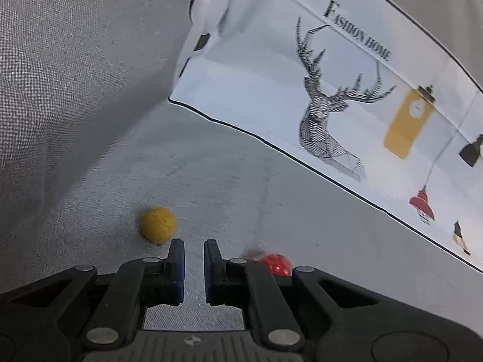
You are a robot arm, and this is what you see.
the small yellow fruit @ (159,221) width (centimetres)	2.7
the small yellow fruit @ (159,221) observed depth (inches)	8.8
